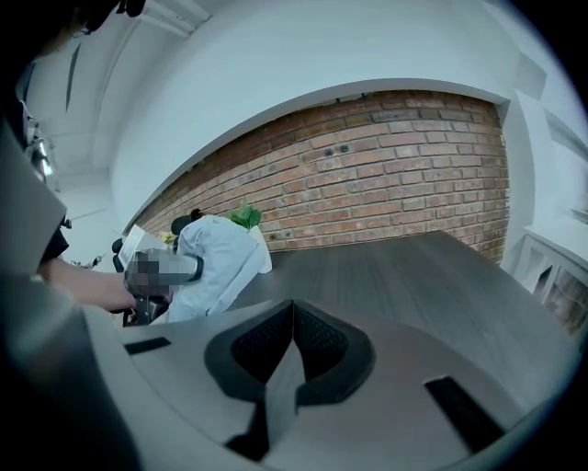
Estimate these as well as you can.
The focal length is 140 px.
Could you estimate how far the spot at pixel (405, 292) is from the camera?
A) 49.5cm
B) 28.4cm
B
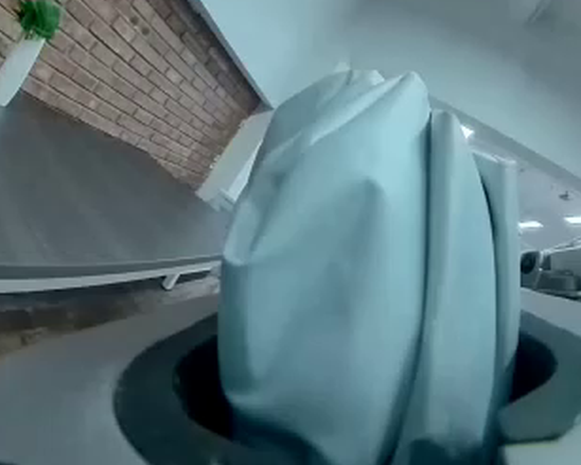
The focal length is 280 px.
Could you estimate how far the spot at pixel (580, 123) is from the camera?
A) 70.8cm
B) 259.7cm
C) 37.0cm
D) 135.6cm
D
